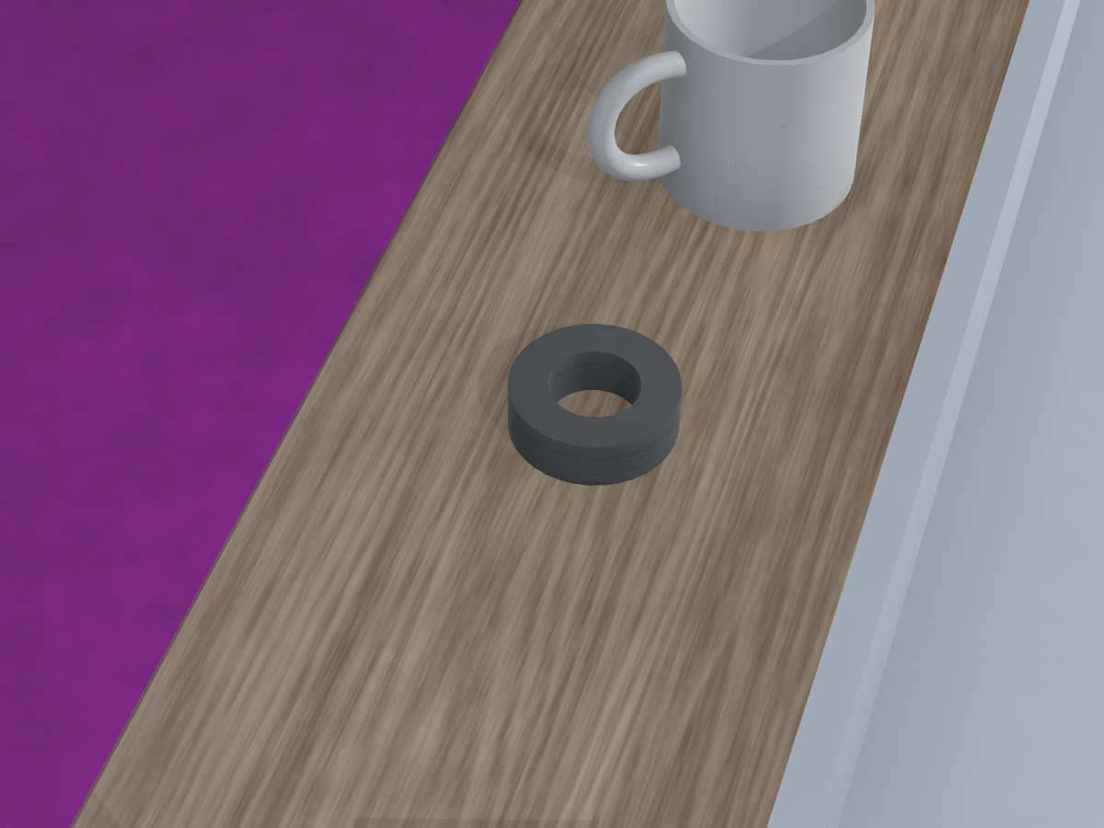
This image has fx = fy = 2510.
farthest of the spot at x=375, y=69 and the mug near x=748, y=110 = The spot at x=375, y=69.
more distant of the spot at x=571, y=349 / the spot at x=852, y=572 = The spot at x=571, y=349.
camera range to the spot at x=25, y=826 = 172.7 centimeters.
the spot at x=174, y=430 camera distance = 199.2 centimeters.
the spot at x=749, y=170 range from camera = 92.4 centimeters.
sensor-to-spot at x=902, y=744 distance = 77.4 centimeters.
